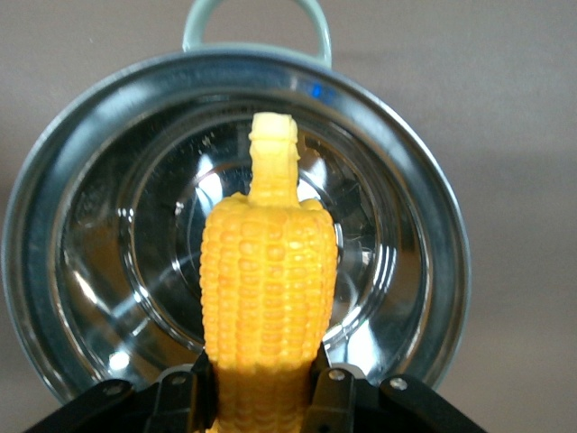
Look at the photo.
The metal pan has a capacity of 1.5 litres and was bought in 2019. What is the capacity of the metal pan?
1.5 litres
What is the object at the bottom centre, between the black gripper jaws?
A yellow corn cob
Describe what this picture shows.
A black gripper holds a yellow corn cob, probably a toy, above a shiny round metal pan with a pale loop handle on a plain grey-brown surface.
What distance separates point (260, 136) from the camera? Report lengths in cm. Round it.
12 centimetres
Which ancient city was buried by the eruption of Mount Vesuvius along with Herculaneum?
Pompeii
Is the camera more than 40 centimetres away from point (154, 217)? (Y/N)
N
farther from camera: point (459, 106) or the corn at pixel (268, 297)?
point (459, 106)
Of point (301, 114) and point (461, 198), which is a longer way from the camera?
point (461, 198)
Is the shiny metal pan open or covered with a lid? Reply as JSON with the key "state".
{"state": "open"}
